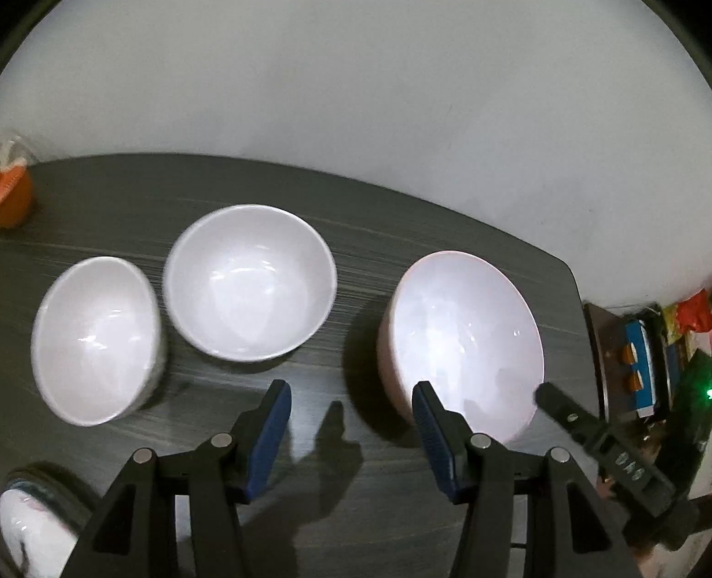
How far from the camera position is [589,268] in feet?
1.608

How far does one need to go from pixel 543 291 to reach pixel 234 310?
1.458 ft

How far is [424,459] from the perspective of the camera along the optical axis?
0.699 ft

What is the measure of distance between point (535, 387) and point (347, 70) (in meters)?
0.338

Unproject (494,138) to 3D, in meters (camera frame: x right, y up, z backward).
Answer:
(0.167, 0.185, -0.277)

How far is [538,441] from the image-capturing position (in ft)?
0.862

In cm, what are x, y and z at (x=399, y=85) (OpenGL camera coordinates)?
(4.5, 21.2, -23.4)

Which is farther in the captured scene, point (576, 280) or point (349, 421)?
point (576, 280)

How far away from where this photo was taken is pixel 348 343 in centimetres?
24.0

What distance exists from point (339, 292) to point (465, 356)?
0.422ft

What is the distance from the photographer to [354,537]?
16.3 centimetres

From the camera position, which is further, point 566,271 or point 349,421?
point 566,271

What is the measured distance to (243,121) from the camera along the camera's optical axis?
262 millimetres

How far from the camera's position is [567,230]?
0.398 metres

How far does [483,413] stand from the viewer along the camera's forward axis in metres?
0.199

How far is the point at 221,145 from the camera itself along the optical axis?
11.29 inches

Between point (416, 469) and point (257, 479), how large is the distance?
0.641 feet

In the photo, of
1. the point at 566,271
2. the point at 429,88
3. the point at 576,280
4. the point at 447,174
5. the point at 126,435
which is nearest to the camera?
the point at 126,435

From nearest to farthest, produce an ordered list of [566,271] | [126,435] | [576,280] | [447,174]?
[126,435]
[447,174]
[566,271]
[576,280]

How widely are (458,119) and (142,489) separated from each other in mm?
372

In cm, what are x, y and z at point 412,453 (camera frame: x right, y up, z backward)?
(5.0, -14.3, -21.3)

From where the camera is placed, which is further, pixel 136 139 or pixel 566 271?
pixel 566 271

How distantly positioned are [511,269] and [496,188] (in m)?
0.121
